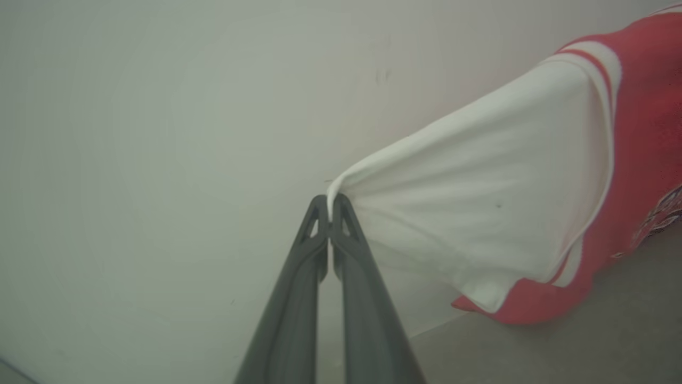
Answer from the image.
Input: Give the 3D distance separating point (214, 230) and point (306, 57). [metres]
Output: 0.277 metres
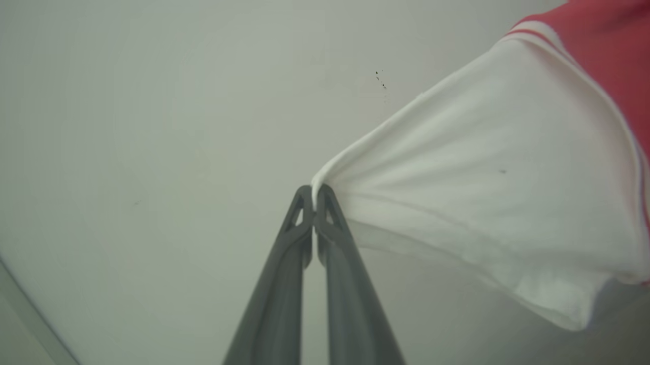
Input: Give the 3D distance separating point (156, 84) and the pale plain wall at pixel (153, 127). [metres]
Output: 0.078 metres
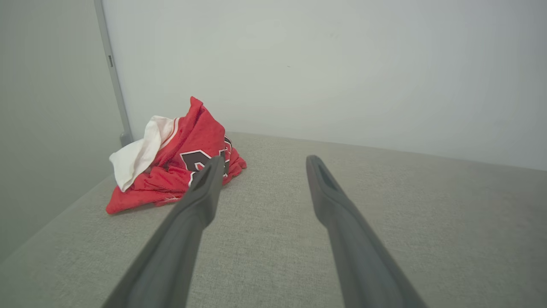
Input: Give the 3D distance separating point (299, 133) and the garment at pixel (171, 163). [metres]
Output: 0.459 metres
